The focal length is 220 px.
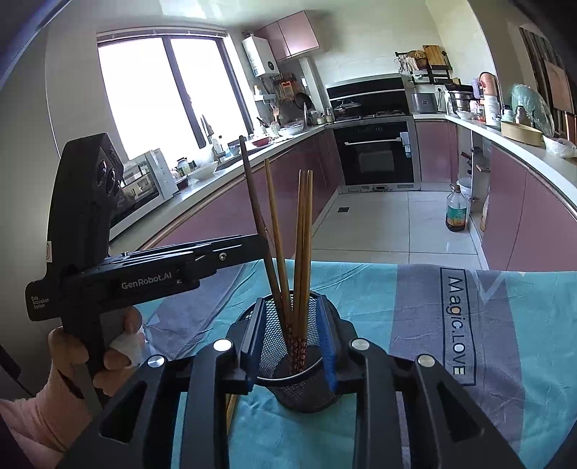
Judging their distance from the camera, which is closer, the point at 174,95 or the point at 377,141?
the point at 174,95

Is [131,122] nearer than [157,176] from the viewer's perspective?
No

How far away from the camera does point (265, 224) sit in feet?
4.10

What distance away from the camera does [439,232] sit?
4.552 ft

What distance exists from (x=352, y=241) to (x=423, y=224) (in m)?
0.61

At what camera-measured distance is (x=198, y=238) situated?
0.83 metres

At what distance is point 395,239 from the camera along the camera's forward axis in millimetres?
1505

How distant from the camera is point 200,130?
1555mm

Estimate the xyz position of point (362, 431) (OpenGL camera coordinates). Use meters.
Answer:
(0.019, -0.048, -0.041)

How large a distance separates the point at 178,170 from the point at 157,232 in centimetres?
84.0

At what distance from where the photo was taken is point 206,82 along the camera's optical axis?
5.060 ft

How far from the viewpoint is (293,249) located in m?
1.56

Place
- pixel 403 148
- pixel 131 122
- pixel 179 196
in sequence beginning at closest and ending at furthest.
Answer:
1. pixel 179 196
2. pixel 131 122
3. pixel 403 148

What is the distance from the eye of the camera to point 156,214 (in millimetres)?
747

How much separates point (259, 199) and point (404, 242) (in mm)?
1039

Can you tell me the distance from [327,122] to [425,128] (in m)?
1.10

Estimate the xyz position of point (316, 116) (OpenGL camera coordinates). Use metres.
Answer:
(0.313, 1.559, -2.243)
